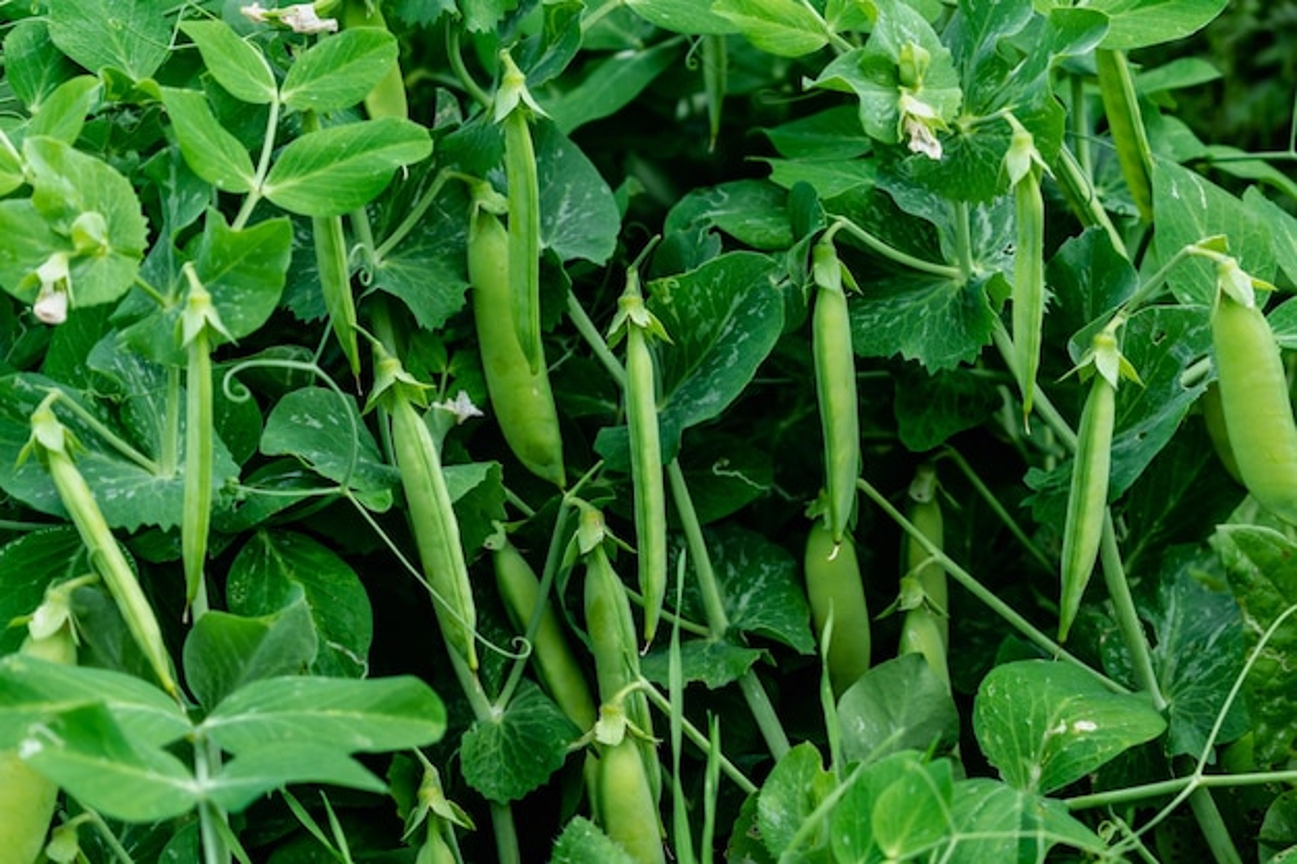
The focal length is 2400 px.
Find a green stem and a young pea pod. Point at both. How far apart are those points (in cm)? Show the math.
Green stem: at (985, 591), depth ≈ 58.0 cm
Young pea pod: at (643, 444), depth ≈ 53.8 cm
Gap in the image plane ≈ 9.0 cm
Depth gap = 58.0 - 53.8 = 4.2 cm
Total distance = √(gap in the image plane² + depth gap²) = √(9.0² + 4.2²) = 9.9 cm
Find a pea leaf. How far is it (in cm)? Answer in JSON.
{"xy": [328, 713], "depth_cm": 45.3}
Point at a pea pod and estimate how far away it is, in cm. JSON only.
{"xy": [429, 512], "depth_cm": 53.3}
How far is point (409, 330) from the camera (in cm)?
58.1
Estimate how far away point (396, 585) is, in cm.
58.4
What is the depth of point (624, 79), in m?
0.694
